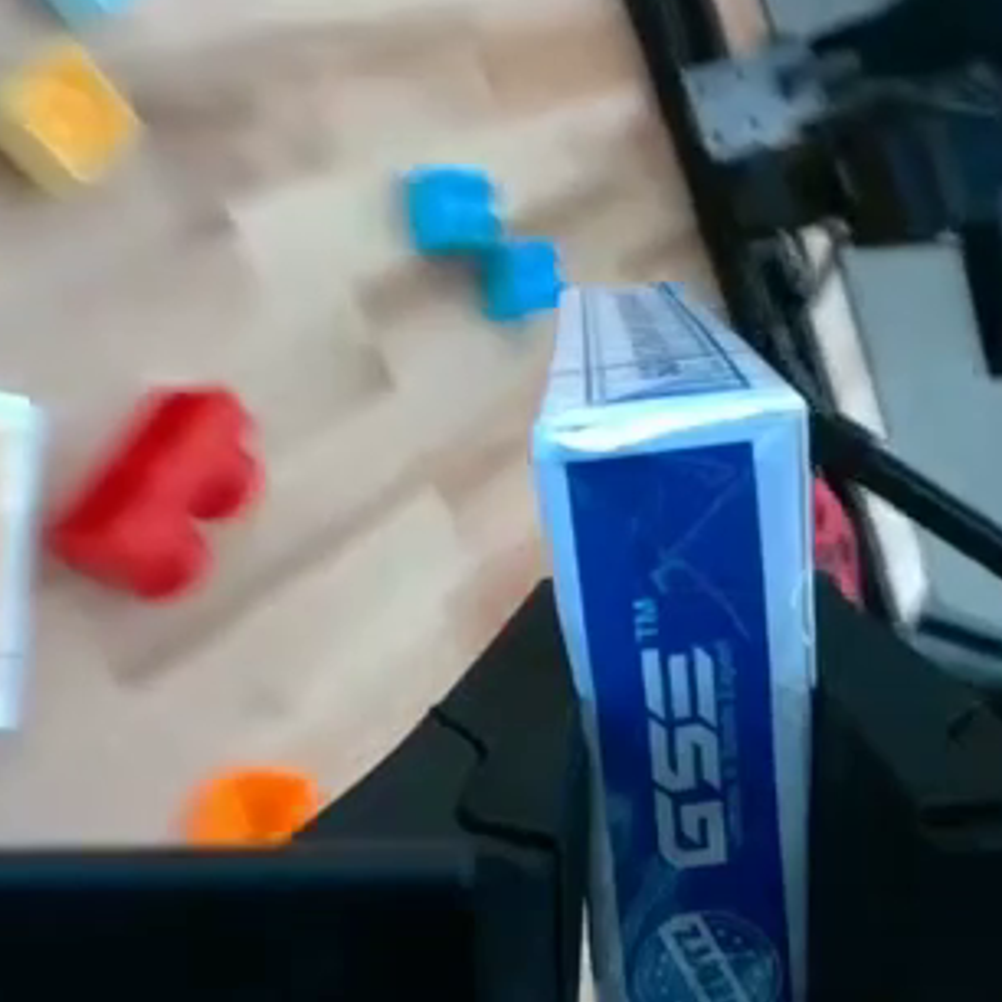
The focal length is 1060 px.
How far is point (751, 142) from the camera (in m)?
0.64
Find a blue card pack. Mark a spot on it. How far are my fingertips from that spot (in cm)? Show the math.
Where the fingertips would meet: pixel (660, 621), depth ≈ 11.0 cm
Blue card pack: pixel (672, 424), depth ≈ 7.5 cm
Forward = object depth - fingertip depth = 7.5 - 11.0 = -3.5 cm
Right of the fingertips ≈ -0.2 cm
Down from the fingertips ≈ -2.0 cm
Total distance = √(forward² + right² + down²) = √((-3.5)² + (-0.2)² + (-2.0)²) = 4.0 cm
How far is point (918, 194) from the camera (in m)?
0.56
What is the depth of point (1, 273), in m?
0.32
